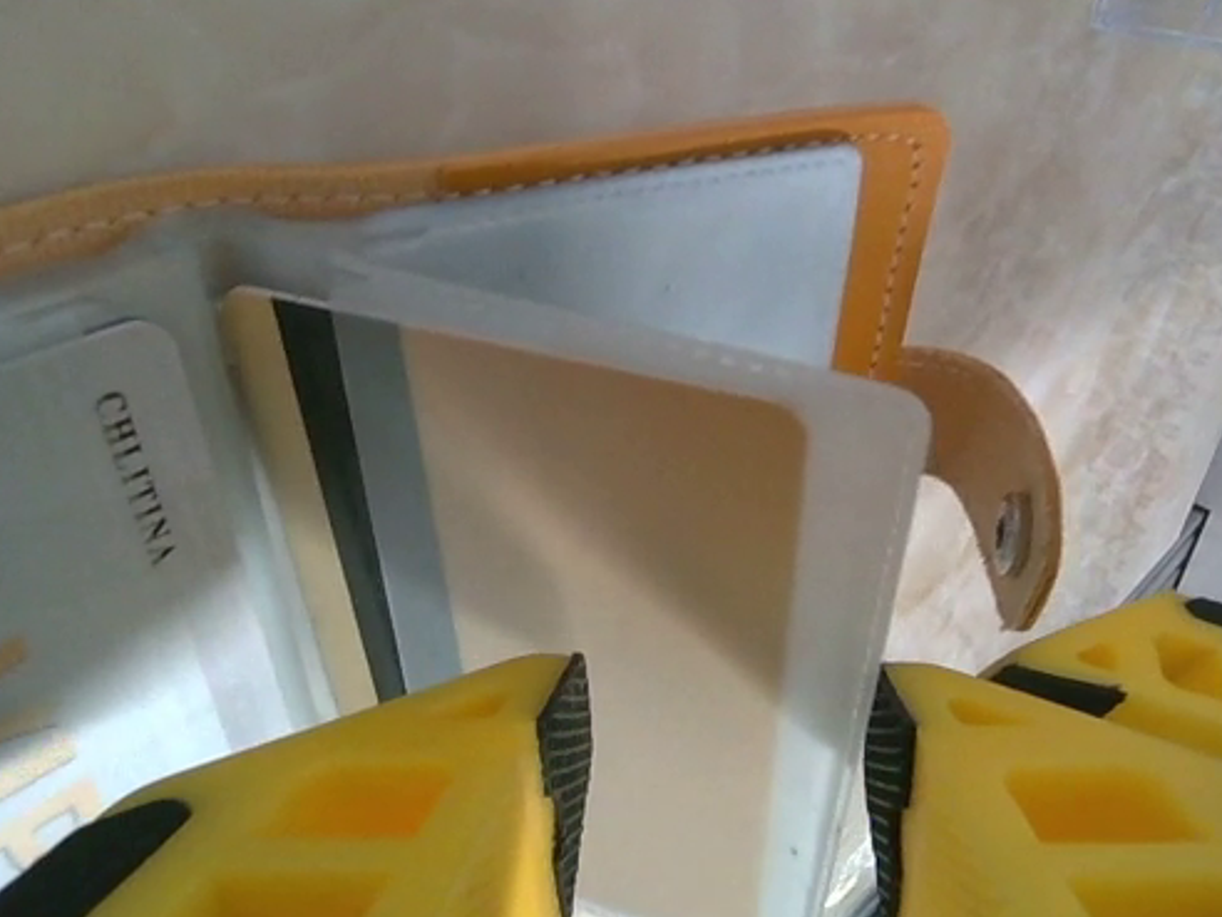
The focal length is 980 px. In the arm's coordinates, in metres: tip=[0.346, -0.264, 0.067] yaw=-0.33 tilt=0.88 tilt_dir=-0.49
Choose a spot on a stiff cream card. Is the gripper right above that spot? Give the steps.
Stiff cream card: at (612, 565)
Where the gripper would land: (695, 680)
Error right in the picture ≈ -0.002 m
Error up in the picture ≈ 0.011 m
Picture right, in the arm's axes = (cos(yaw), sin(yaw)) = (cos(-0.33), sin(-0.33)) = (0.946, -0.324)
Picture up, in the arm's axes = (-sin(yaw), cos(yaw)) = (0.324, 0.946)
Move = error right × picture right + error up × picture up = -0.002 × (0.946, -0.324) + 0.011 × (0.324, 0.946) = (0.002, 0.011) m
Goal = tip + move = (0.346, -0.264) + (0.002, 0.011) = (0.348, -0.253) m
Length of the move = √(0.002² + 0.011²) = 0.011 m
Lined up (within 0.02 m)? 0.011 < 0.02, so yes
